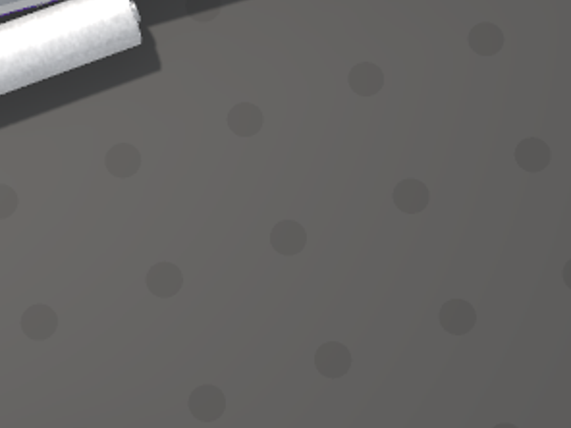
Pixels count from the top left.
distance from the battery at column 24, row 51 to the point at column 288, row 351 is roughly 9 centimeters
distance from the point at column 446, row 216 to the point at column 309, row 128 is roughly 4 centimeters
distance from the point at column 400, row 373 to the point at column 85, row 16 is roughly 10 centimeters
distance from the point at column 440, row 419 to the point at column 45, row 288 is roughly 9 centimeters
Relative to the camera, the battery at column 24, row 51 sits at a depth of 34 centimeters.
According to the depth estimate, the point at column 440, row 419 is 33 centimeters from the camera.
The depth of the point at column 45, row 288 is 34 centimeters.
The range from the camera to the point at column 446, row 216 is 34 centimeters.
